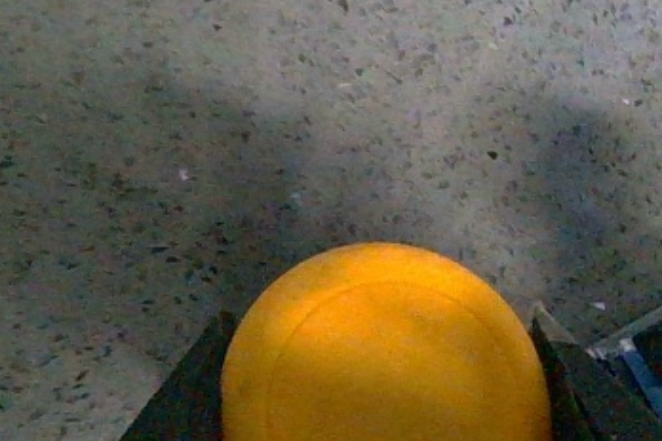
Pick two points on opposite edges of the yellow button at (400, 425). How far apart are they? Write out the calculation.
Physical size: about 3.6 cm
Edge pixels: (223, 425), (550, 425)
Size in pixels = 550 - 223 = 327 px
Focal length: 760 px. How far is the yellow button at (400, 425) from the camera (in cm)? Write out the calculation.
Distance = focal length * physical size / size in pixels = 760 * 3.6 / 327 = 8.4 cm
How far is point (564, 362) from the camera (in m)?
0.09
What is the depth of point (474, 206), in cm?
18.0
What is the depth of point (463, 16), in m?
0.20
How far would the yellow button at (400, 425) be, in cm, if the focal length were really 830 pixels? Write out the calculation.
Distance = focal length * physical size / size in pixels = 830 * 3.6 / 327 = 9.1 cm
